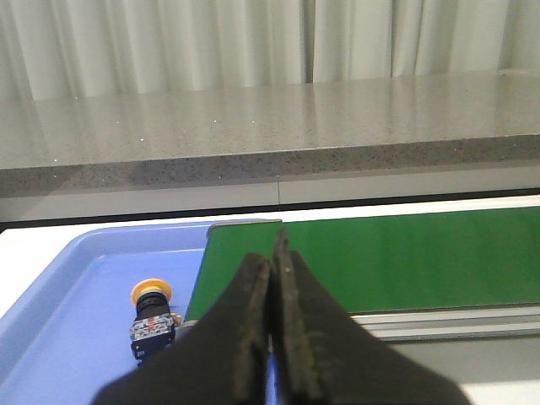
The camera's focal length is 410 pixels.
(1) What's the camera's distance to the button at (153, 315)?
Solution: Looks like 37.2 cm.
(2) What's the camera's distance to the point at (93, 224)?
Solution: Looks like 62.5 cm.
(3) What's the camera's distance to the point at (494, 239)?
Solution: Looks like 37.5 cm.
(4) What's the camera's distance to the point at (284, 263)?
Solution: Looks like 10.6 cm.
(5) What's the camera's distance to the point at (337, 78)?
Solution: Looks like 117.9 cm.
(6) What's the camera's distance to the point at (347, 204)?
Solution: Looks like 62.5 cm.
